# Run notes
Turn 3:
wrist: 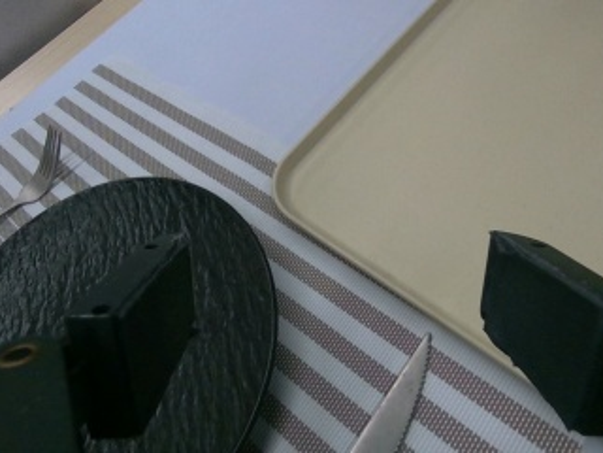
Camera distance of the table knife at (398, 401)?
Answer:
0.192 metres
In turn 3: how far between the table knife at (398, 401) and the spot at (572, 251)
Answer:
0.118 metres
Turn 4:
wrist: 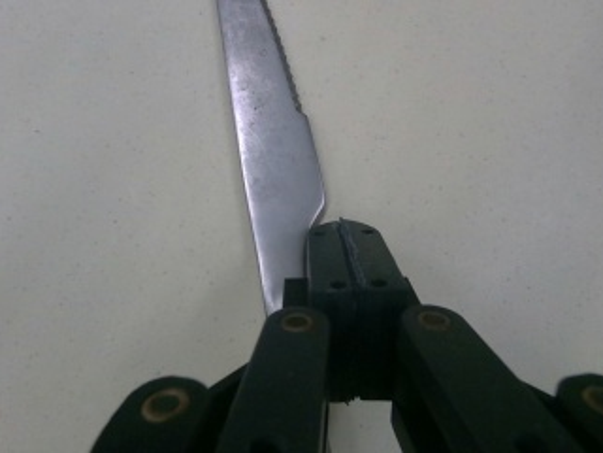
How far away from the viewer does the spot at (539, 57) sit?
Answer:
0.125 metres
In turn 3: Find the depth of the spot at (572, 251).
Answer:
0.208 metres
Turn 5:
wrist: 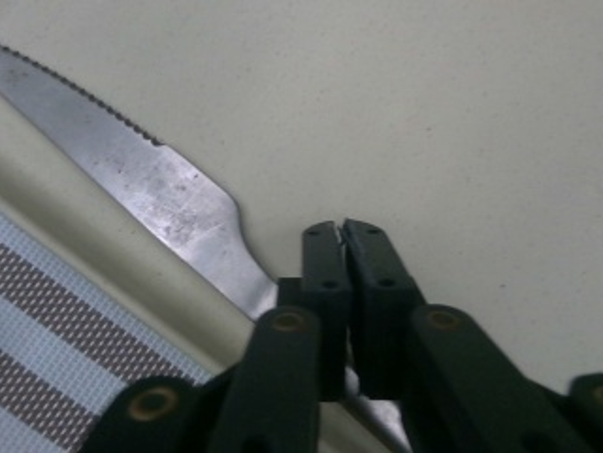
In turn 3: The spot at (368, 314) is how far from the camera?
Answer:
0.217 metres
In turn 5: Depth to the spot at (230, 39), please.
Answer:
0.116 metres
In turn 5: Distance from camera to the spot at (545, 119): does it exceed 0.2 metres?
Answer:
no
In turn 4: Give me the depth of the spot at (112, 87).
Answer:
0.115 metres
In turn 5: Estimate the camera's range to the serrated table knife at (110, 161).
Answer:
0.111 metres
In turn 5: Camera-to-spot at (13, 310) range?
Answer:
0.110 metres
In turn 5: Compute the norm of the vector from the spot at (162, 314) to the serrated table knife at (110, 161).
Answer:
0.044 metres
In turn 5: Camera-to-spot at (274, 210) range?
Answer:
0.112 metres
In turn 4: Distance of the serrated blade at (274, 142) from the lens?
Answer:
0.106 metres
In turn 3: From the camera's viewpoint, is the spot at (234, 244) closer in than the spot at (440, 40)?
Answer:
yes
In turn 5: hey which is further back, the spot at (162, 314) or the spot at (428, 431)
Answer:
the spot at (162, 314)
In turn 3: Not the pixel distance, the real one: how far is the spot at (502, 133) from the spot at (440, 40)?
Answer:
0.097 metres
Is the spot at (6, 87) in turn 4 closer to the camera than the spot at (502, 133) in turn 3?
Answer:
yes
